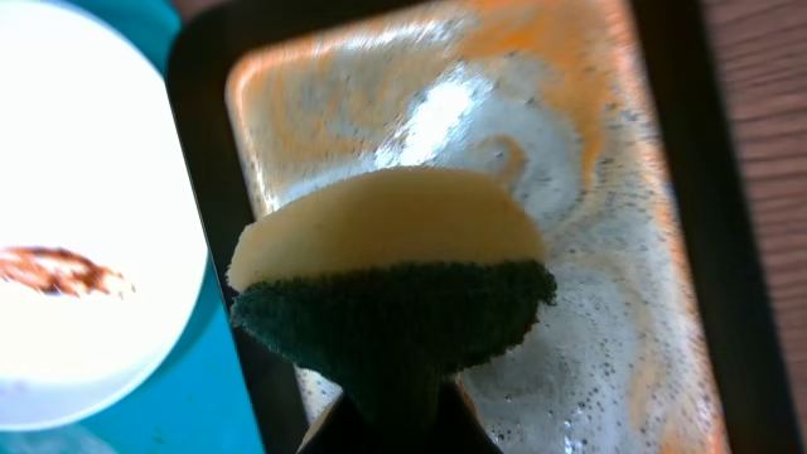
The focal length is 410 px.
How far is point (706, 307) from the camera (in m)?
0.165
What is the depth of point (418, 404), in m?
0.066
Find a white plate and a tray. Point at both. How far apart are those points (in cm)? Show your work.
White plate: at (96, 196), depth ≈ 19.0 cm
Tray: at (483, 86), depth ≈ 17.1 cm
Gap across the image ≈ 18.3 cm
Depth gap = 19.0 − 17.1 = 1.9 cm
Total distance = √(gap across the image² + depth gap²) = √(18.3² + 1.9²) = 18.4 cm
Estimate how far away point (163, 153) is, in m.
0.185
